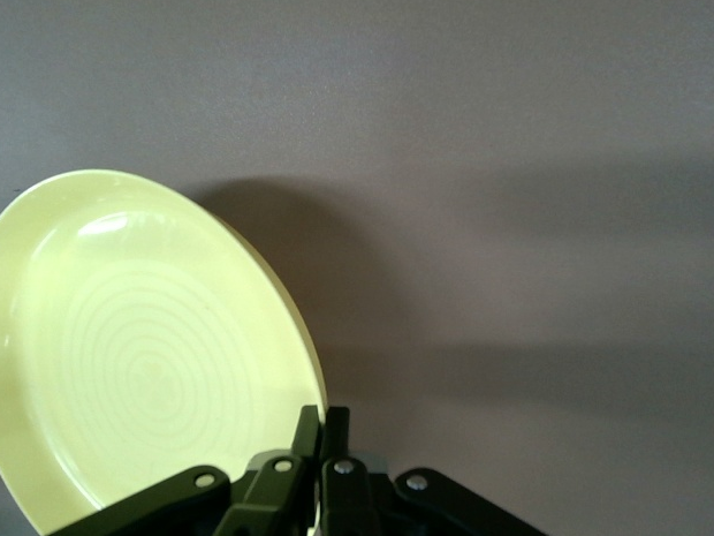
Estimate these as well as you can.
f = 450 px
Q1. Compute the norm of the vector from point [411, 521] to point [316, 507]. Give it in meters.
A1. Taking depth into account, point [411, 521] and point [316, 507] are 0.04 meters apart.

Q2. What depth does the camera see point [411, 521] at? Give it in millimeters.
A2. Along the camera's viewing axis, point [411, 521] is 104 millimeters out.

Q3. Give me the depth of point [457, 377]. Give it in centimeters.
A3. Point [457, 377] appears at a camera distance of 22 centimeters.

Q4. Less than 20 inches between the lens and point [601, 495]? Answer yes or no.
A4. yes

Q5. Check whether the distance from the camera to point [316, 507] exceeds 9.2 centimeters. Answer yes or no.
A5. yes

